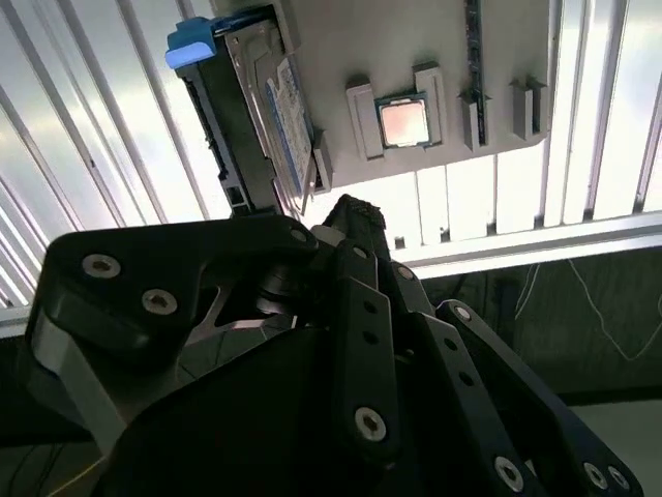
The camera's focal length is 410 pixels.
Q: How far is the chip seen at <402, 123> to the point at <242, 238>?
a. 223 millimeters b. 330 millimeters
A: a.
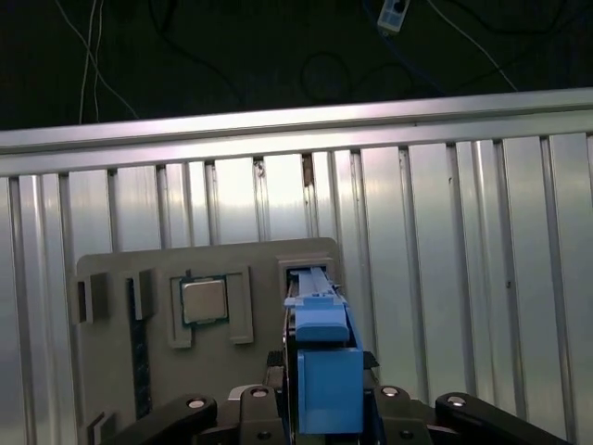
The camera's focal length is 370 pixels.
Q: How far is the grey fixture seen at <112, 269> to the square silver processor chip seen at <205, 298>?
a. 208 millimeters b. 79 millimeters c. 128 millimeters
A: b.
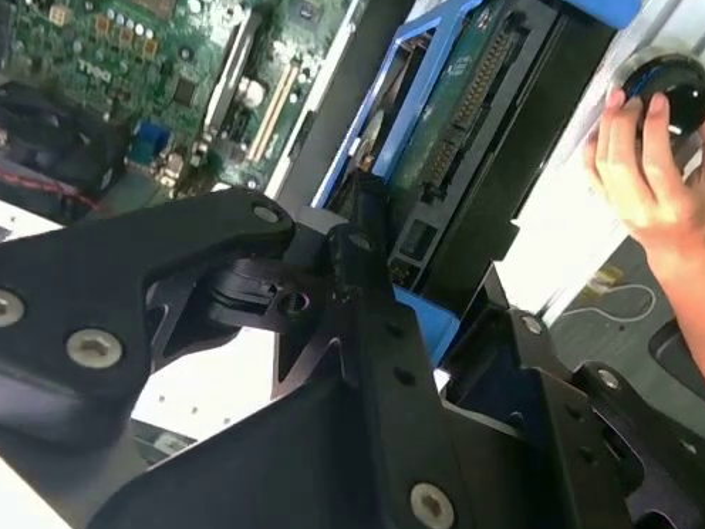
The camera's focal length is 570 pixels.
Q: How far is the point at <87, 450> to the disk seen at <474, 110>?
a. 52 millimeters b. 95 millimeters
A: b.
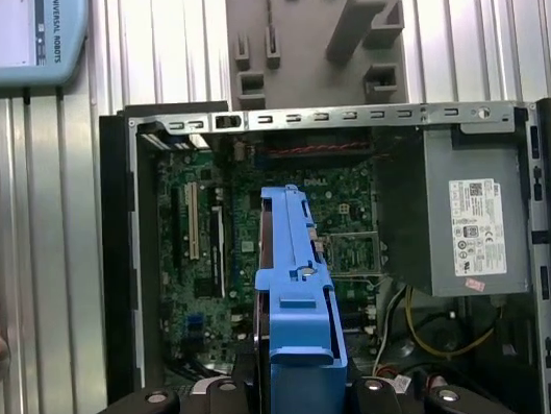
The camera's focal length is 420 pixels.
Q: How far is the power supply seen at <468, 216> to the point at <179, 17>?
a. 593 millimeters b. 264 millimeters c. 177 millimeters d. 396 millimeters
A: d.
